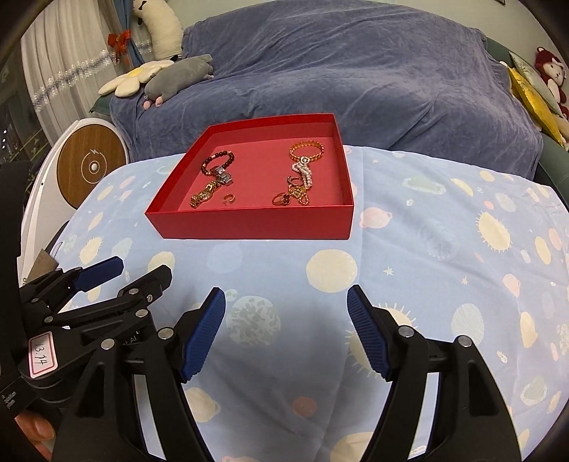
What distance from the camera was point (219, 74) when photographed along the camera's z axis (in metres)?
1.010

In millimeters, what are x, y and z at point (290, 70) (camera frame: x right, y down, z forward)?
(25, -748, 825)

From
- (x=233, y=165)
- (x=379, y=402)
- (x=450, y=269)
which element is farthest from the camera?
(x=233, y=165)

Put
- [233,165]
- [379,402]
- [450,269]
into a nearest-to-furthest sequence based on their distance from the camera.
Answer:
[379,402] < [450,269] < [233,165]

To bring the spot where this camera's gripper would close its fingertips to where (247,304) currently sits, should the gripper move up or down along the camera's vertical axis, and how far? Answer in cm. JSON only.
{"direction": "down", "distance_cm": 3.2}

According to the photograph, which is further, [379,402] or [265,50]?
[265,50]

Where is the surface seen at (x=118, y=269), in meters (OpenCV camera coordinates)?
(-0.156, 0.036, 0.160)

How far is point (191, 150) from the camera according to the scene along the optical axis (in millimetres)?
323

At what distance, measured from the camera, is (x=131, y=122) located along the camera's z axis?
860 mm

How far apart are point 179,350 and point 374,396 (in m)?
0.152

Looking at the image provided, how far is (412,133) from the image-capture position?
631 mm

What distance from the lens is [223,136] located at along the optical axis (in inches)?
15.27

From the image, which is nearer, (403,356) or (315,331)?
(403,356)

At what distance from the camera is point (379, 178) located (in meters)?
0.278

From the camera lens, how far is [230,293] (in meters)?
0.204

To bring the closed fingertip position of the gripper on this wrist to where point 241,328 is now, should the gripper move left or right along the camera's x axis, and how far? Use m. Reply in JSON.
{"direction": "left", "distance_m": 0.040}

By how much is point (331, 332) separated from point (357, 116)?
720mm

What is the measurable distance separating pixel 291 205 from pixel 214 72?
1.297 meters

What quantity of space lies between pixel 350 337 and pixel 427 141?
30.49 inches

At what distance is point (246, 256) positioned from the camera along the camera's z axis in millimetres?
230

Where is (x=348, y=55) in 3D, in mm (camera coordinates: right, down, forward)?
(308, -845, 773)

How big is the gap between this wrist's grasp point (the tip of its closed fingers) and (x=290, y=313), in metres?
0.067

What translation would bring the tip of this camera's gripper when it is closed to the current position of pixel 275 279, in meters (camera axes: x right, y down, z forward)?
(-0.010, 0.010, 0.080)

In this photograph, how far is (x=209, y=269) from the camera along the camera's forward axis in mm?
225

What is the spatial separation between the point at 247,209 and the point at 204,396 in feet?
0.589

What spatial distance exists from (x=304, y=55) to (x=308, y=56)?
0.73 inches

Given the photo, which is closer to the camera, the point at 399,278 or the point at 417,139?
the point at 399,278
